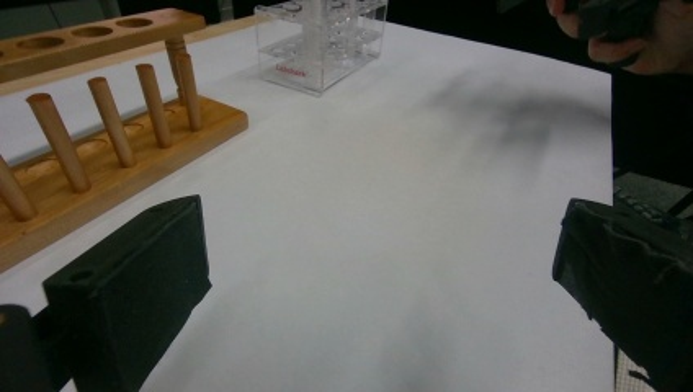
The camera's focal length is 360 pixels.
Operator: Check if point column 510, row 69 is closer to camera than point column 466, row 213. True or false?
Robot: false
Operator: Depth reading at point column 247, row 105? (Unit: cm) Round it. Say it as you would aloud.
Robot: thirty-five centimetres
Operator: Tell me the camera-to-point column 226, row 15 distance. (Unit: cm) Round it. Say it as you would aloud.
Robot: two hundred fifty-six centimetres
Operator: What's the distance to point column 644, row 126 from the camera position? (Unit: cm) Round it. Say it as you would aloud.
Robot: one hundred twelve centimetres
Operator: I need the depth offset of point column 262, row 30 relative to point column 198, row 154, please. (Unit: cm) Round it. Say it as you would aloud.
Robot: ten centimetres
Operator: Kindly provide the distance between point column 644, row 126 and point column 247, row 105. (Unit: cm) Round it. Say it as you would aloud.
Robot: one hundred thirty-one centimetres
